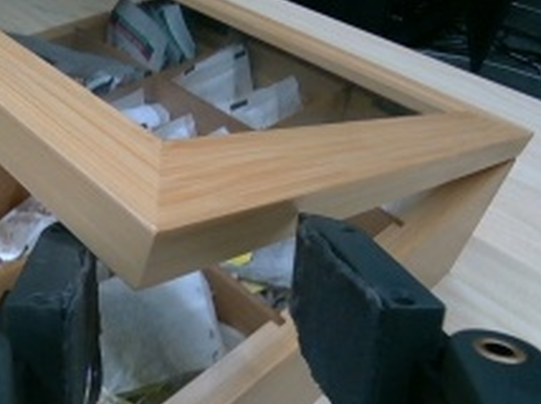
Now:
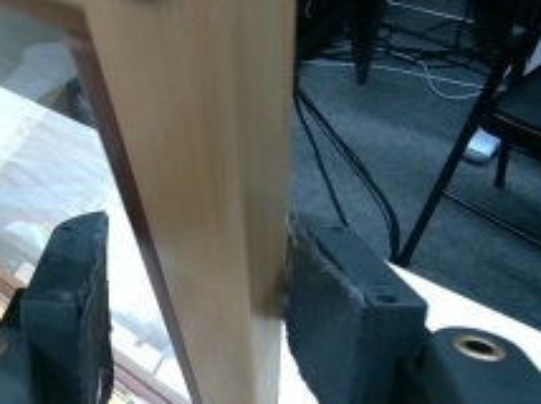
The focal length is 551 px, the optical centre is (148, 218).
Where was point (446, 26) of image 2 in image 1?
out of view
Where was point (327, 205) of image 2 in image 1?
hidden
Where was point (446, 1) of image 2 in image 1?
out of view
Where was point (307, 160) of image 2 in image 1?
hidden
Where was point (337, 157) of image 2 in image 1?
hidden
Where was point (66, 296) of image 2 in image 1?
on the gripper
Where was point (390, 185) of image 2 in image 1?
hidden
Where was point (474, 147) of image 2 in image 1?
out of view
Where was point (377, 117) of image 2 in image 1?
hidden
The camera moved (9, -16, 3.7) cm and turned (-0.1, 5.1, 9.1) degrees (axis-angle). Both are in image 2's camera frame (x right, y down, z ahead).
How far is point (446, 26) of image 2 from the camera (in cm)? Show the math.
Same point in image 1: out of view, so can't triangulate
Depth ≈ 196.4 cm
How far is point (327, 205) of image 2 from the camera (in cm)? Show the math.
Same point in image 1: hidden, so can't triangulate
Depth ≈ 137.2 cm
